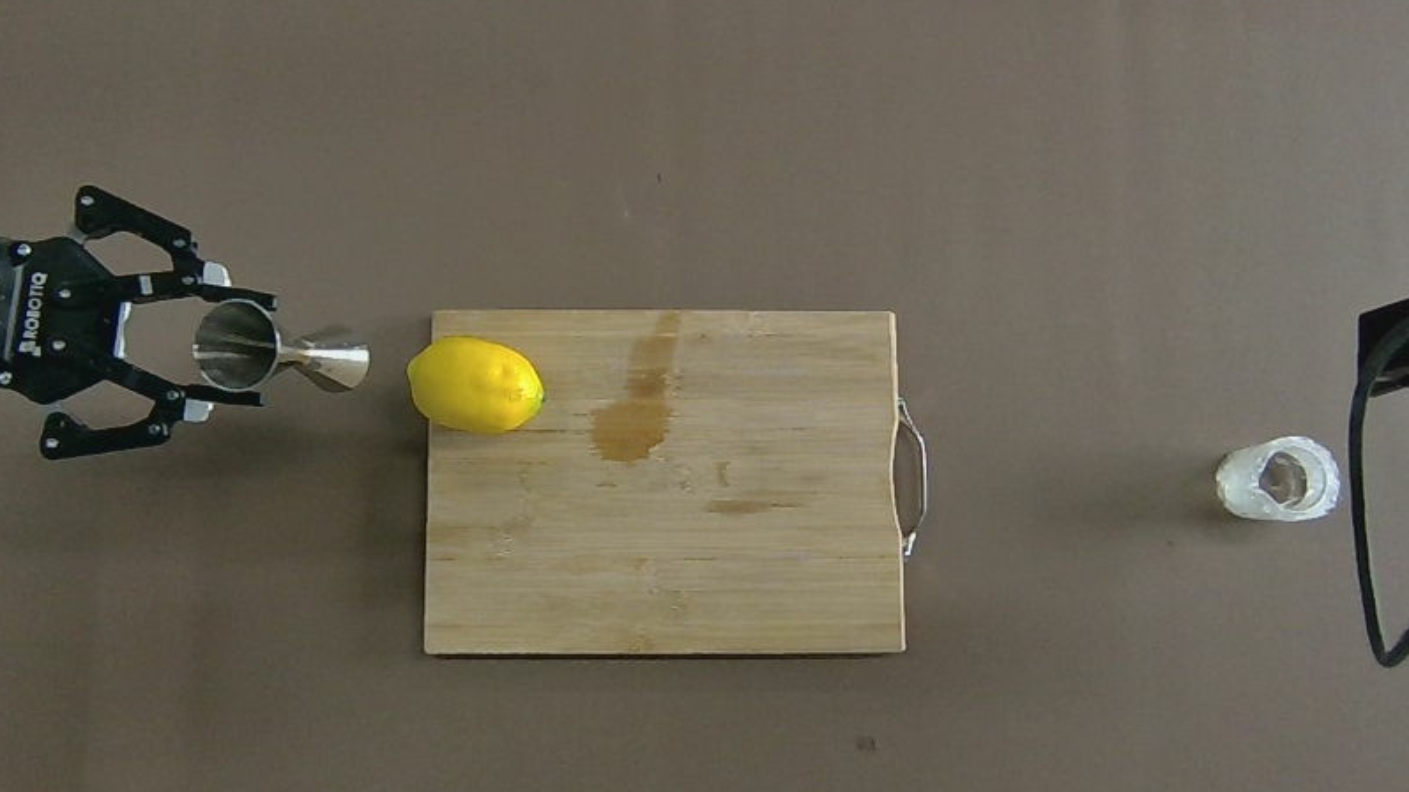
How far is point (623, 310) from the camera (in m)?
0.881
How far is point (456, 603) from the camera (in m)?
0.844
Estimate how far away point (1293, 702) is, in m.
0.854
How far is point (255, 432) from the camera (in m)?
0.879
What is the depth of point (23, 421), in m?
0.615
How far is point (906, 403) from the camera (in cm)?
87.1
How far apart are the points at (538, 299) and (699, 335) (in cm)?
12.3
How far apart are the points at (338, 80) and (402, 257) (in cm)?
14.7
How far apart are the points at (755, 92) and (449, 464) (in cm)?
36.2
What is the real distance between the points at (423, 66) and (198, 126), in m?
0.172
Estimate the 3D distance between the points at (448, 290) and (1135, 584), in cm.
53.8
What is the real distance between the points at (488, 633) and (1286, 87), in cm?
72.4
